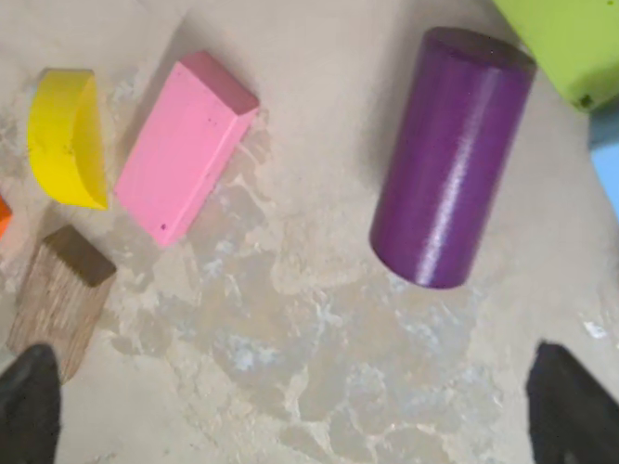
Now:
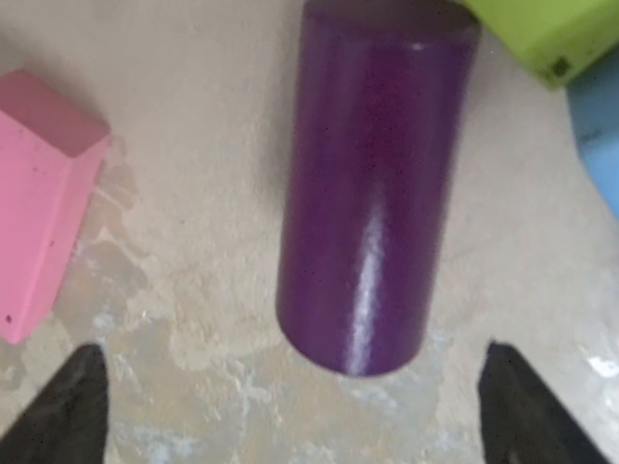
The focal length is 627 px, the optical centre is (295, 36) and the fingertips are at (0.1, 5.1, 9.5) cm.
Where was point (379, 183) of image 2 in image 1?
[460, 152]
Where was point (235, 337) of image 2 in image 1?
[323, 272]
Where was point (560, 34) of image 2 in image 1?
[587, 79]
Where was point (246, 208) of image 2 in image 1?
[349, 175]
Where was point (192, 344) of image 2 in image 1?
[289, 273]
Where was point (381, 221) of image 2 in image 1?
[458, 177]
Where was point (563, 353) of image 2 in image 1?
[567, 316]
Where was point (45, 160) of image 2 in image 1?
[219, 114]
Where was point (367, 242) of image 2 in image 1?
[447, 189]
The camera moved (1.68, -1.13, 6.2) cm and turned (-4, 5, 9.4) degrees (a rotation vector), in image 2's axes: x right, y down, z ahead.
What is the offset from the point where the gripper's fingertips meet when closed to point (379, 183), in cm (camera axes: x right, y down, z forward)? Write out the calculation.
In image 1: (460, 152)
Lens distortion: small
With the camera's turn undone = (460, 152) rotated by (4, -5, -9.4) degrees = (414, 82)
Shift in y = 82 - 183 = -101 px
Pixels from centre = 82 - 36 = 46 px
Depth = (focal length * move down - pixels from centre * move ahead) / shift = (627 * (-1.13) - 46 * 6.2) / (-101) = (-708.51 - 285.2) / (-101) = -993.71 / (-101) = 9.8 cm
Right of the camera = (x - centre x) * depth / focal length = (379 - 295) * 9.8 / 627 = 1.3 cm
Down from the camera = (y - centre y) * depth / focal length = (183 - 36) * 9.8 / 627 = 2.3 cm
From the fingertips = (right, down, depth) - fingertips = (1.3, 2.3, 9.8) - (0.1, 5.1, 9.5) = (1.2, -2.8, 0.3) cm
Between the fingers? no
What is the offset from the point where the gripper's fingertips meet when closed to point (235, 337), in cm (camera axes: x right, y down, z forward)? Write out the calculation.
In image 1: (323, 272)
Lens distortion: small
With the camera's turn undone = (323, 272) rotated by (4, -5, -9.4) degrees = (302, 220)
Shift in y = 220 - 337 = -117 px
Pixels from centre = 220 - 36 = 184 px
Depth = (focal length * move down - pixels from centre * move ahead) / shift = (627 * (-1.13) - 184 * 6.2) / (-117) = (-708.51 - 1140.8) / (-117) = -1849.31 / (-117) = 15.8 cm
Right of the camera ≈ -1.5 cm
Down from the camera ≈ 7.1 cm
From the fingertips = (right, down, depth) - fingertips = (-1.5, 7.1, 15.8) - (0.1, 5.1, 9.5) = (-1.6, 2.0, 6.3) cm
Between the fingers? no
